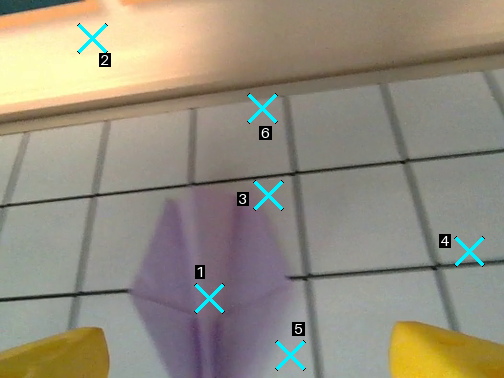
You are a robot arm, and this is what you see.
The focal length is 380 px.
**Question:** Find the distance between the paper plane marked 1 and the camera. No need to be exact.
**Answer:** 30 cm

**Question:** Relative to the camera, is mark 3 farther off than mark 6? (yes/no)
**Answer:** No

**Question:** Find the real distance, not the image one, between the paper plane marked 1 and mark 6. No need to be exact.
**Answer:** 20 cm

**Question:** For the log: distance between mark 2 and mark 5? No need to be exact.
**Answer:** 35 cm

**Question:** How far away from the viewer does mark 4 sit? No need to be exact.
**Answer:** 30 cm

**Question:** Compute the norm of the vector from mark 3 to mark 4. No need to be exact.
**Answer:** 17 cm

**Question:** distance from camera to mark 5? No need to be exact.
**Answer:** 27 cm

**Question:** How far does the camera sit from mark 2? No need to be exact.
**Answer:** 38 cm

